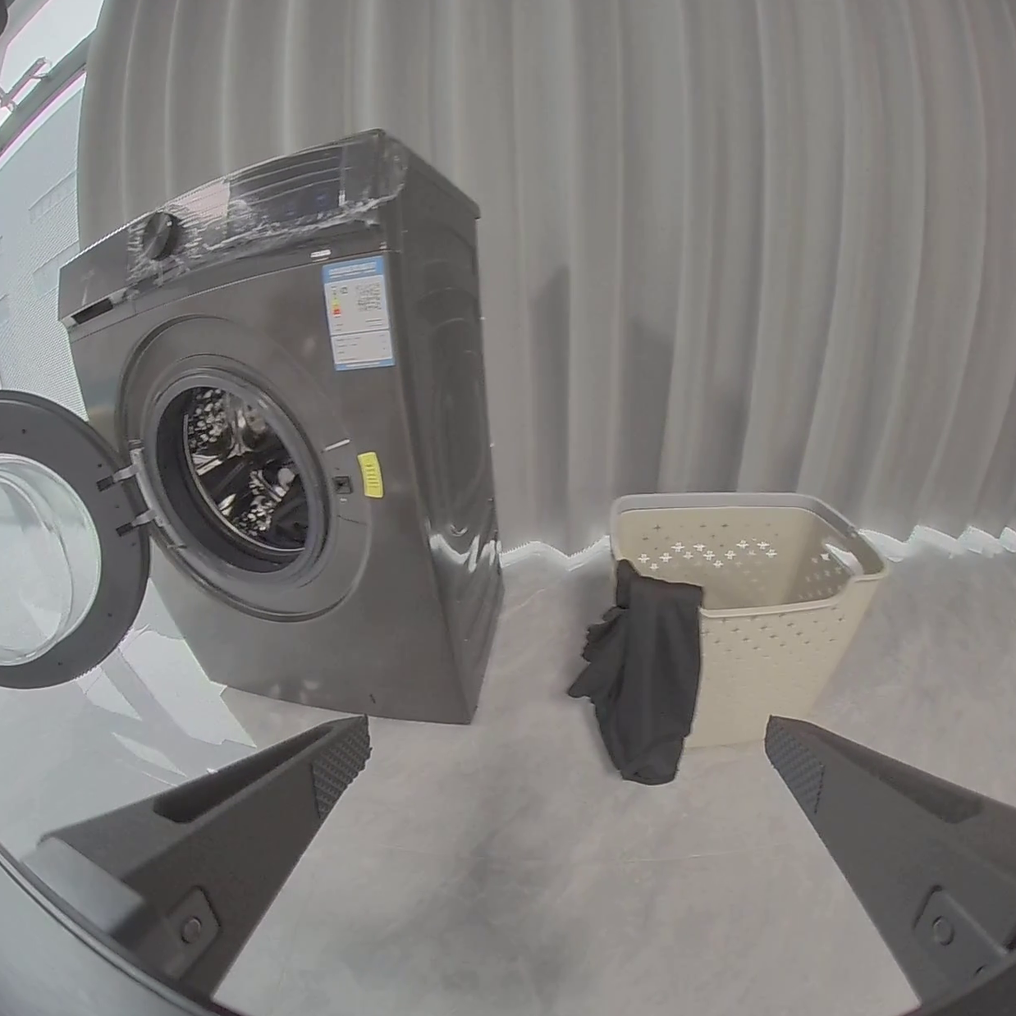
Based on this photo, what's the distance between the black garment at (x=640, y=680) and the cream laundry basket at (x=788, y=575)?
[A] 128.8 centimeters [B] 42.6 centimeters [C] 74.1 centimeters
[B]
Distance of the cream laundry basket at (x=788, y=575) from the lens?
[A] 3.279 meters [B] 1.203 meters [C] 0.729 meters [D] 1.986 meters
[C]
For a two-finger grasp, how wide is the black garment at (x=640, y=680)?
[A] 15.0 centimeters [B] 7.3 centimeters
[A]
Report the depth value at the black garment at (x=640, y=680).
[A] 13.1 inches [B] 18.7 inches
[B]
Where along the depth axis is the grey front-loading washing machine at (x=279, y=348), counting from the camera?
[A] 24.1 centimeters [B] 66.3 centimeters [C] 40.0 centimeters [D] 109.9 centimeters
[C]
